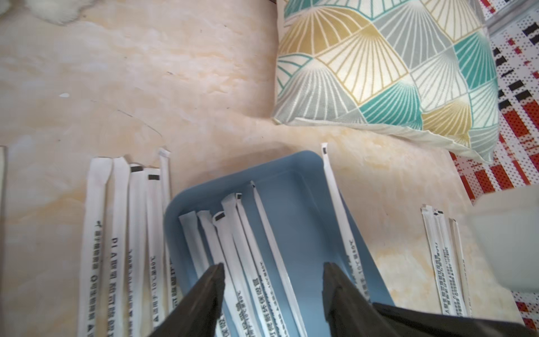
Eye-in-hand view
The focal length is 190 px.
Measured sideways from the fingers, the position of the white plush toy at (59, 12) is 0.21 m to the left.
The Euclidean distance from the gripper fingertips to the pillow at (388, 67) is 0.23 m.
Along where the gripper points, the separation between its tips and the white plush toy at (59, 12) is 0.17 m.
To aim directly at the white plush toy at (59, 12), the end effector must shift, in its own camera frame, up.
